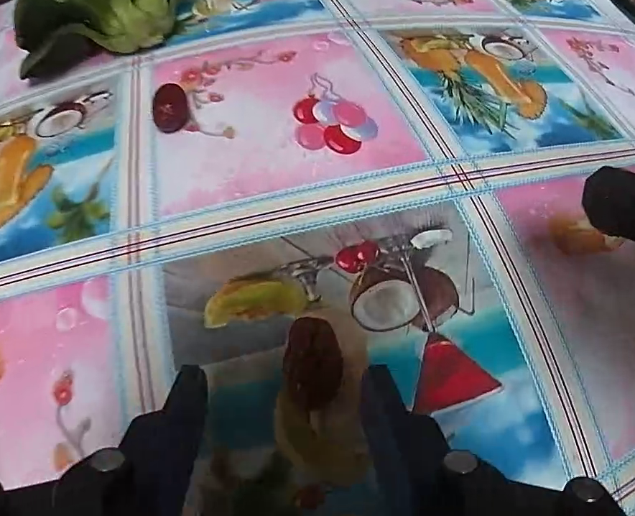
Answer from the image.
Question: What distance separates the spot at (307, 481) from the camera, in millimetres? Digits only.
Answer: 125

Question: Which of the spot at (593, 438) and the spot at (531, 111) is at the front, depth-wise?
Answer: spot at (593, 438)

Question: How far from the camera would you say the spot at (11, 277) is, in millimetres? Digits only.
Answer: 160

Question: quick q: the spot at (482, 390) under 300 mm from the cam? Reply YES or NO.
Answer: YES

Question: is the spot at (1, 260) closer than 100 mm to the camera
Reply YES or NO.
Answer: NO

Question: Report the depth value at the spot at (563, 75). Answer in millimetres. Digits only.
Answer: 250

